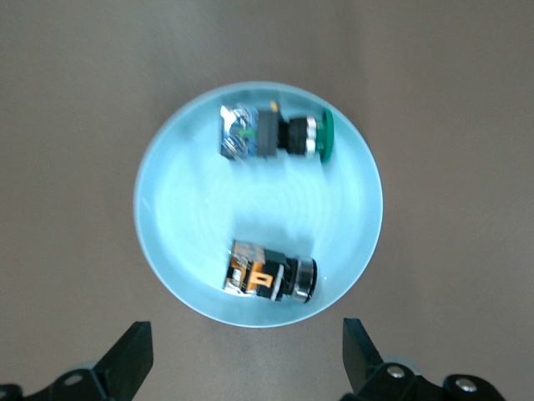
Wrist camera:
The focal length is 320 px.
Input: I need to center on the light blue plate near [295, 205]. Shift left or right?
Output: Going by the photo, right.
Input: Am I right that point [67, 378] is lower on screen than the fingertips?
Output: Yes.
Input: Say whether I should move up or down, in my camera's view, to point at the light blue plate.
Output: It has to go up to point at the light blue plate.
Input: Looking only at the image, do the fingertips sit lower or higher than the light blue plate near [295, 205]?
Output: The fingertips are lower in the image.
